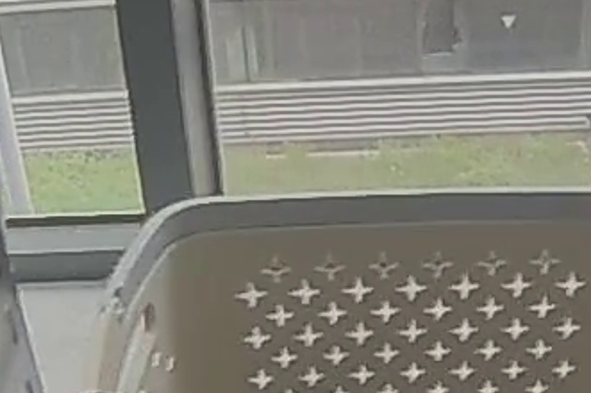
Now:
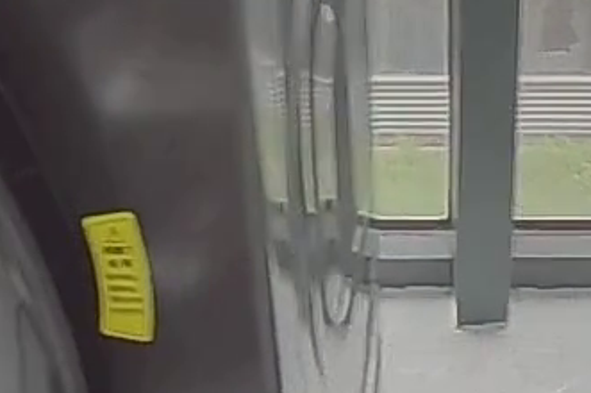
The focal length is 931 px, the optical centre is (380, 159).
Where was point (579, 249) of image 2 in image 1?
hidden
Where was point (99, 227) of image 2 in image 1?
out of view
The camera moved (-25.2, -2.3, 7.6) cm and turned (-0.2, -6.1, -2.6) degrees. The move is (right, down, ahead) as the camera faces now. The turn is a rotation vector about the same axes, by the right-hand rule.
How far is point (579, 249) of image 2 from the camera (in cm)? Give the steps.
In image 1: hidden, so can't triangulate
Depth ≈ 114.5 cm
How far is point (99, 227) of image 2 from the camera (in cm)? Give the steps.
In image 1: out of view, so can't triangulate
Depth ≈ 31.4 cm
